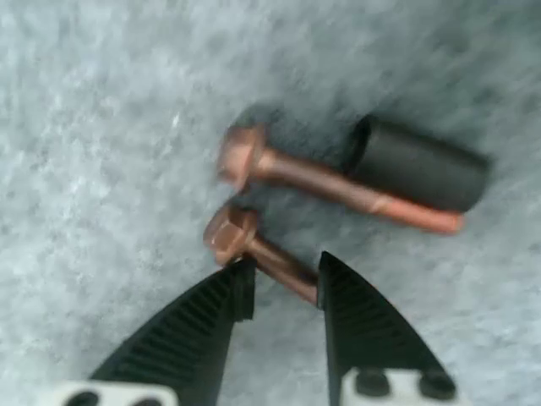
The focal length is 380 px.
the copper bolt at pixel (254, 249) camera range (metres) = 0.123
distance camera to the loose sleeve at pixel (418, 165) (metres) = 0.096
range to the grey mat at pixel (102, 127) (metres) = 0.111
the point at (182, 191) depth estimate (metres) = 0.120
the point at (402, 246) depth from viewpoint (metres) = 0.127
depth reading for the point at (445, 320) (metres) = 0.142
Euclidean distance the grey mat at pixel (102, 127) to the copper bolt at pixel (254, 249) (metres) = 0.058
the point at (350, 97) depth from viewpoint (metres) = 0.104
